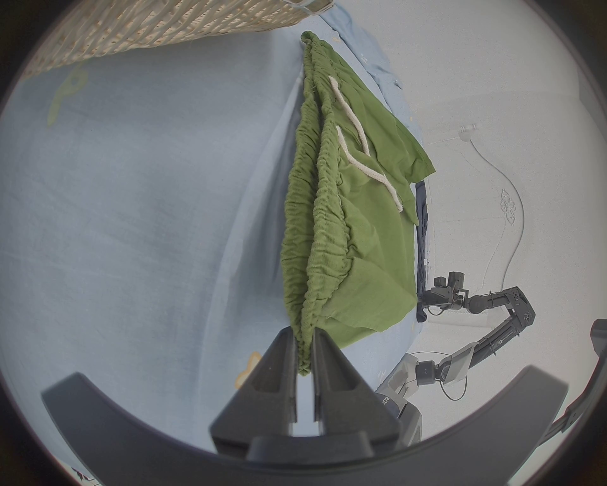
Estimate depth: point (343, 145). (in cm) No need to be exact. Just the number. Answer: 13
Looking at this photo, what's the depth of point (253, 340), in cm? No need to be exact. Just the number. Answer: 9
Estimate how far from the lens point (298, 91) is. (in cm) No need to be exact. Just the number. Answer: 12
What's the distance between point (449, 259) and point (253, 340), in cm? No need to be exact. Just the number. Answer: 112
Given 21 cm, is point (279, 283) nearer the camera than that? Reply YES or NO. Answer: YES.
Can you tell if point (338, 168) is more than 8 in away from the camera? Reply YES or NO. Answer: NO.
